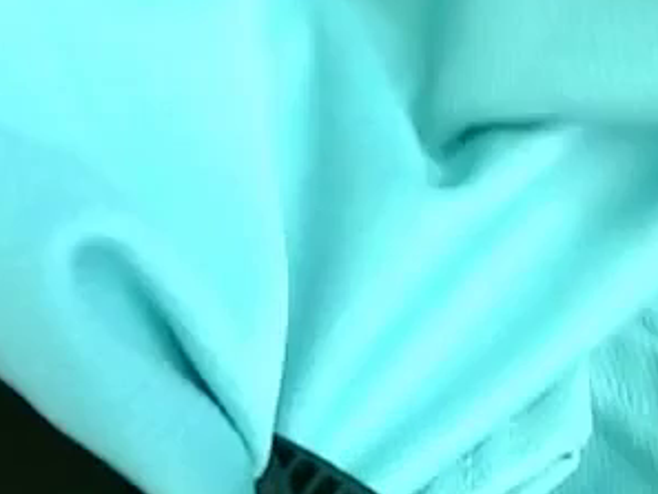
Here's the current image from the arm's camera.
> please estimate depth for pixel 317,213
0.159 meters
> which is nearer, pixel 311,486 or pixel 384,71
pixel 311,486
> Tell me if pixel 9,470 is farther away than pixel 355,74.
yes
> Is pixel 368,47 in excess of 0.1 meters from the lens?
yes
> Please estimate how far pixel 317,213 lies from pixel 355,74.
0.023 meters
